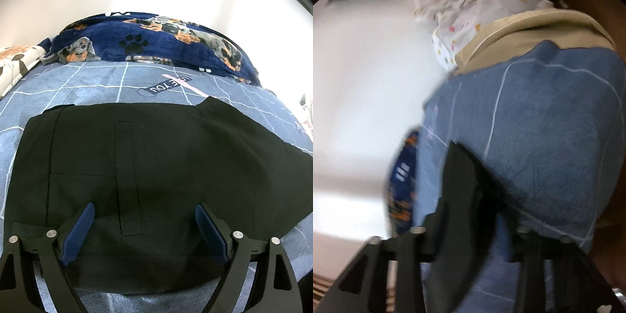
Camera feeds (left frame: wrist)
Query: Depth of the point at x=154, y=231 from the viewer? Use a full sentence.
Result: The point at x=154, y=231 lies at roughly 10.4 cm from the camera.
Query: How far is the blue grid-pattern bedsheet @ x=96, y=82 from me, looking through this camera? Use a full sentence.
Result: Along the camera's viewing axis, the blue grid-pattern bedsheet @ x=96, y=82 is 24.9 cm out.
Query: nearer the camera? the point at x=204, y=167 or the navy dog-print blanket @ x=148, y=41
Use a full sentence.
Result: Of the navy dog-print blanket @ x=148, y=41 and the point at x=204, y=167, the one nearer the lens is the point at x=204, y=167.
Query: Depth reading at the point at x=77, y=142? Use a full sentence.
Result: The camera sees the point at x=77, y=142 at a depth of 12.2 cm.
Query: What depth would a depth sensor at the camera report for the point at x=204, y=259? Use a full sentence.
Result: From the look of it, the point at x=204, y=259 is 9.6 cm from the camera.
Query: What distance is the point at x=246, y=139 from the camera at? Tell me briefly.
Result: The scene depth at the point at x=246, y=139 is 19.0 cm.
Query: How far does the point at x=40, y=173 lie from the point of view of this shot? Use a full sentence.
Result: Measured from the camera, the point at x=40, y=173 is 9.9 cm away.
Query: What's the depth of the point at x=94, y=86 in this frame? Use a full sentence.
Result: The distance from the camera to the point at x=94, y=86 is 23.6 cm.
